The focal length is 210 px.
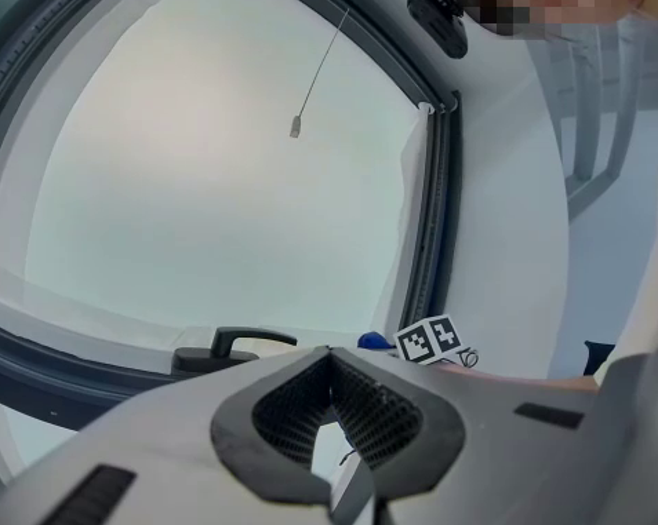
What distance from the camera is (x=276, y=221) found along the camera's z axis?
1.028 feet

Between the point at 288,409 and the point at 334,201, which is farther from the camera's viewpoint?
the point at 334,201

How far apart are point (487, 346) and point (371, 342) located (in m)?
0.246

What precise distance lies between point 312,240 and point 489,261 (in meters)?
0.386

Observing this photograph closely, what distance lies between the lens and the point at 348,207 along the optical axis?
0.390m

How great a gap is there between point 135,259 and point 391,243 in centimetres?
47.3

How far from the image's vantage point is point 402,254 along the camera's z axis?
48.3cm

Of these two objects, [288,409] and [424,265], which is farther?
[424,265]

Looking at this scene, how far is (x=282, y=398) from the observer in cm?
7.4

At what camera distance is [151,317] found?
22.5 cm

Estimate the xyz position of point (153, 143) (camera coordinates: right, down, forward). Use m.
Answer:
(-0.231, -0.150, 0.198)

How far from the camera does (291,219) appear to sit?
12.90 inches

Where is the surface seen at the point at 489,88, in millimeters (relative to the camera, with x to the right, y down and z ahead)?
(491, -515, 410)

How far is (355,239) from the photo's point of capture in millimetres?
408

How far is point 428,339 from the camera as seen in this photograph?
0.289 meters

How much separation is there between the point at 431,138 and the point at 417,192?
0.182 meters

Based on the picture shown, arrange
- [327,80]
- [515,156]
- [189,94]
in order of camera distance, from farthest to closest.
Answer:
[515,156] → [327,80] → [189,94]

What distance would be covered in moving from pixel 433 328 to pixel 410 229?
0.267 meters

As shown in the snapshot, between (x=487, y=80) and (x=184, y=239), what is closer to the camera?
(x=184, y=239)

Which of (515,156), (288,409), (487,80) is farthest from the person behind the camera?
(487,80)

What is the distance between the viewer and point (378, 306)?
470 mm

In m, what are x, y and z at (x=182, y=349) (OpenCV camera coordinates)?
(-0.192, 0.119, 0.236)

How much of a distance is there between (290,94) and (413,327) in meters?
0.442
